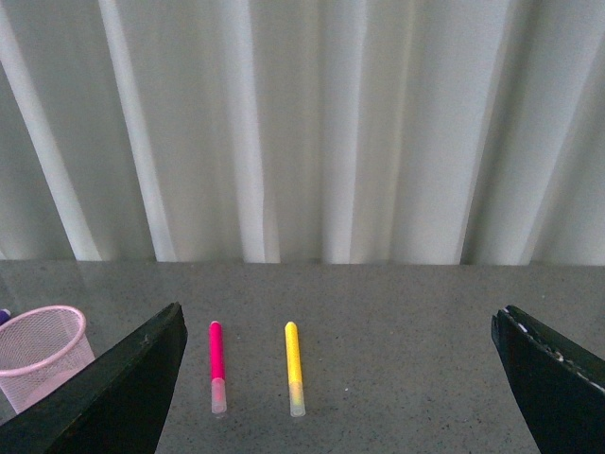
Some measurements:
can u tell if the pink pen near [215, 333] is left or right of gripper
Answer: left
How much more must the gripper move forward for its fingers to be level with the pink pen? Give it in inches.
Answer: 10.9 inches
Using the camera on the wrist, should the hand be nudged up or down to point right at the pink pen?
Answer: down
